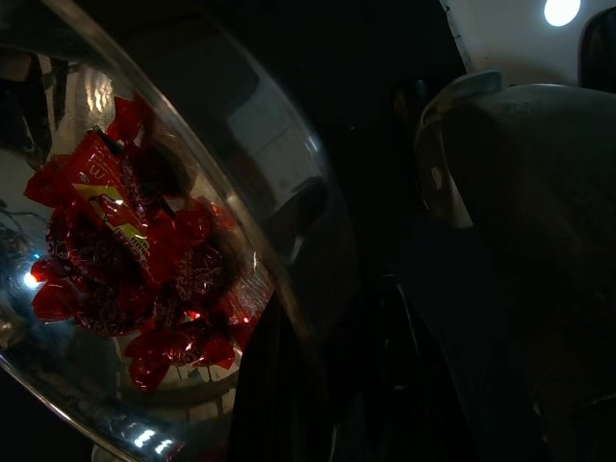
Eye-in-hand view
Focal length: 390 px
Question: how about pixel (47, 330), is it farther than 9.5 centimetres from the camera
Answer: Yes.

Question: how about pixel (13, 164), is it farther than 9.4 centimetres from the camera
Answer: Yes.

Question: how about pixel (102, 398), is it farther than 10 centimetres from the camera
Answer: Yes.

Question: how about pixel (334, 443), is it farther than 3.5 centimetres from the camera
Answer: Yes.

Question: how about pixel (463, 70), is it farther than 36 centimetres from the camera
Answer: Yes.

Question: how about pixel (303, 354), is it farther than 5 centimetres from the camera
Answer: Yes.

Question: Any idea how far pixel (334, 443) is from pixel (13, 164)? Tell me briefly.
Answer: Somewhere around 18.9 centimetres.

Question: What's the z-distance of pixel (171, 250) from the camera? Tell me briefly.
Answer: 18.7 centimetres, roughly.

